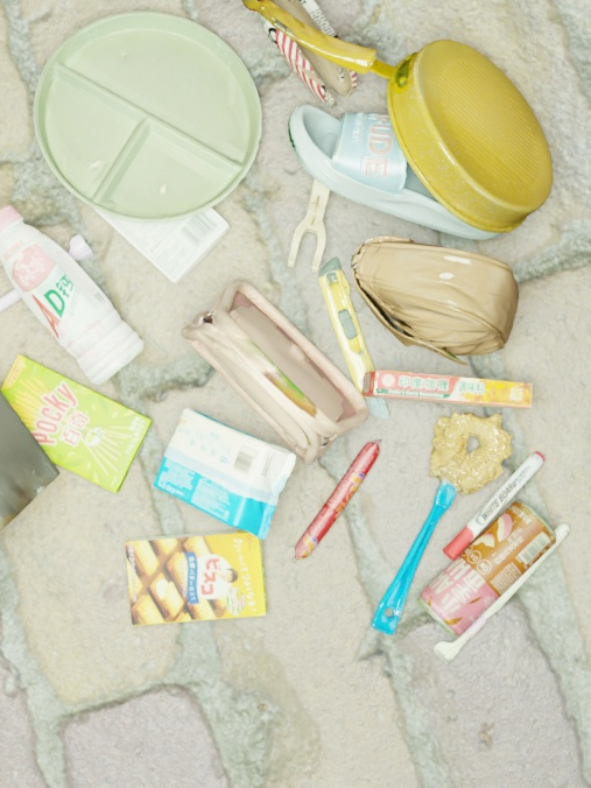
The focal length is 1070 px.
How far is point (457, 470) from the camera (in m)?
1.07
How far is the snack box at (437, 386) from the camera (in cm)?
106.9
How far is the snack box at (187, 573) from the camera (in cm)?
109.9
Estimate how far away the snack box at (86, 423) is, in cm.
110.8
